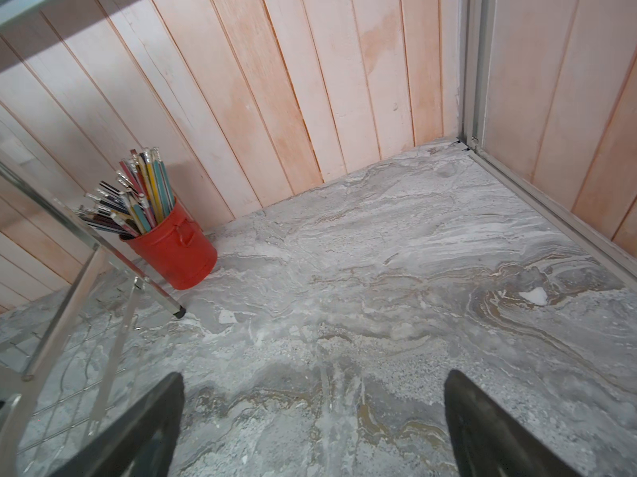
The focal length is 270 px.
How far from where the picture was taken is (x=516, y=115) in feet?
1.315

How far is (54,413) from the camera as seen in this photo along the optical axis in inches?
14.24

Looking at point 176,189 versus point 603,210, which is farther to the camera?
point 176,189

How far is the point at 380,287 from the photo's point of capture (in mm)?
327

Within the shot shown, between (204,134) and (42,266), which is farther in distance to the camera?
(42,266)

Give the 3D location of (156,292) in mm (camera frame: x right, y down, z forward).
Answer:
(-224, 70, 365)

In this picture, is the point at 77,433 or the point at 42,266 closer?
the point at 77,433

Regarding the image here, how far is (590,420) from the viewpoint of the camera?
7.88 inches

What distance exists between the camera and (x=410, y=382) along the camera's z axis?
25.2 cm

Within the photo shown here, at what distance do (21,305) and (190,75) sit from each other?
638 millimetres

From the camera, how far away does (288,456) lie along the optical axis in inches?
9.60

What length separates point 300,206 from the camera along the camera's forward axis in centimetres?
49.0

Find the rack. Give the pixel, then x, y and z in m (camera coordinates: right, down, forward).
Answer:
[73, 297], at (-0.231, 0.052, 0.247)

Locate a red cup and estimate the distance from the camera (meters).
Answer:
(180,251), 0.404 meters

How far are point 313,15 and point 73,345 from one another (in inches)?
24.65

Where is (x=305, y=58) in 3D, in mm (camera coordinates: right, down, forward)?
(-20, -265, 412)

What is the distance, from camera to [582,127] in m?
0.315

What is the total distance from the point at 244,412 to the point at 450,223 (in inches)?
12.75

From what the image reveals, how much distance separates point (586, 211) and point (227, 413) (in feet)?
1.600
